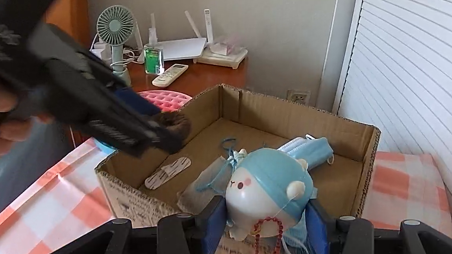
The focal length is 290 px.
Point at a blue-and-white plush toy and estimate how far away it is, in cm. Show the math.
Pixel: (271, 184)
Edge pixels: (226, 199), (311, 180)
Apparent size = √((311 − 226)² + (199 − 180)²) = 87 px
Actual size ≈ 4.0 cm
Distance from the camera = focal length × actual size / apparent size = 290 × 4.0 / 87 = 13.3 cm
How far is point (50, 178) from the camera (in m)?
0.337
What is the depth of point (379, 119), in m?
0.706
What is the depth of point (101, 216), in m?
0.309
